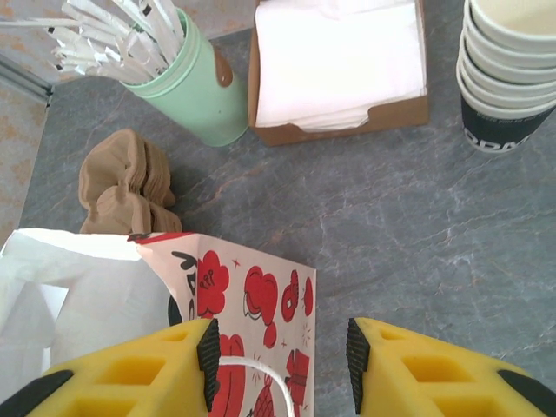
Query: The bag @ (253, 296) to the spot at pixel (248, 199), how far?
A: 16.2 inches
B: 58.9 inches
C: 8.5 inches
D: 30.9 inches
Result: C
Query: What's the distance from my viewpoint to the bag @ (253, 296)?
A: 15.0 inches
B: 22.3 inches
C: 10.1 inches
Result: C
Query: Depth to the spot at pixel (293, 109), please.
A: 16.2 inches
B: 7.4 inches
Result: A
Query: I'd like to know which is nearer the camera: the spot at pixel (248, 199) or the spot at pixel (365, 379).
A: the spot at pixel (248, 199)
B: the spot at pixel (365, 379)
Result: B
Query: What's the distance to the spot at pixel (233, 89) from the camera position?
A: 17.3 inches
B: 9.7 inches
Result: A
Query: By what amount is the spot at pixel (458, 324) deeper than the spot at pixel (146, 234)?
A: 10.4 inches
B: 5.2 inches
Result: B
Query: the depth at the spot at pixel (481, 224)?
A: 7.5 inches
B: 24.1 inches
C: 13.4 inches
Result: C
